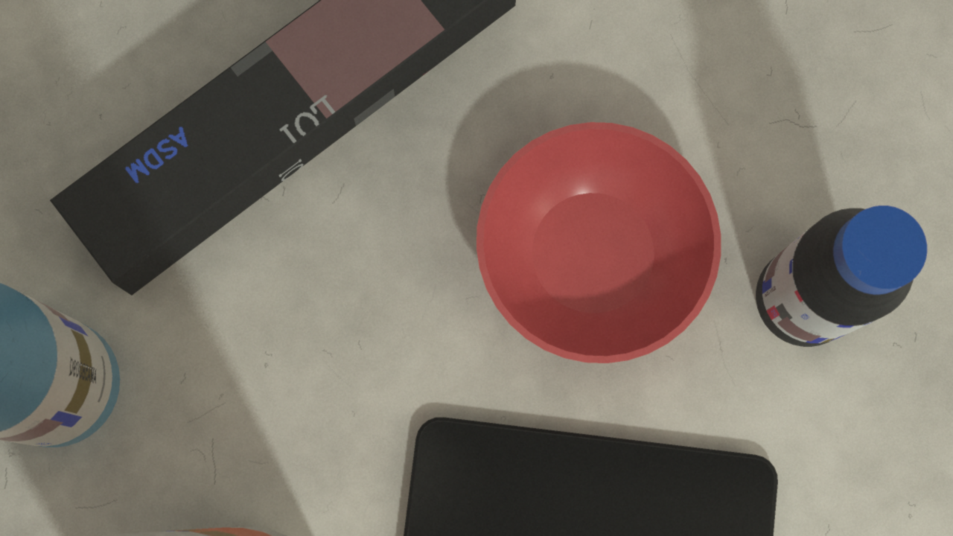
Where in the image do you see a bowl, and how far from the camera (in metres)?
(598,243), 0.647 metres

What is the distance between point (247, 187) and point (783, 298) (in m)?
0.225

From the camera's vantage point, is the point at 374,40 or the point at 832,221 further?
the point at 374,40

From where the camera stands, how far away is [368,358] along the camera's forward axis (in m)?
0.642

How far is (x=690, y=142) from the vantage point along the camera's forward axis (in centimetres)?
65.9

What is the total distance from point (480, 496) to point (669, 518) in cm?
7.9

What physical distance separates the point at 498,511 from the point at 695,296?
0.121 meters

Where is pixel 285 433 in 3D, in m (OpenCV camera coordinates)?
(-0.081, 0.070, 0.637)

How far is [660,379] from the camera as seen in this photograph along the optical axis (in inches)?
25.28

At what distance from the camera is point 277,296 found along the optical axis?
0.646 meters

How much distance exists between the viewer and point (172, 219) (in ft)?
2.010

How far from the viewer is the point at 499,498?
62.5cm

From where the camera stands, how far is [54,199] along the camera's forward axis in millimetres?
614

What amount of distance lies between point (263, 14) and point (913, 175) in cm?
29.6

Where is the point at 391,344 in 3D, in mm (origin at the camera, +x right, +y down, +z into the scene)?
(-37, 33, 643)

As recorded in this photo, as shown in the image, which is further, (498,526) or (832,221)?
(498,526)

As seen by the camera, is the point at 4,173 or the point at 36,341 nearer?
the point at 36,341

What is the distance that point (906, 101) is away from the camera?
0.663 metres
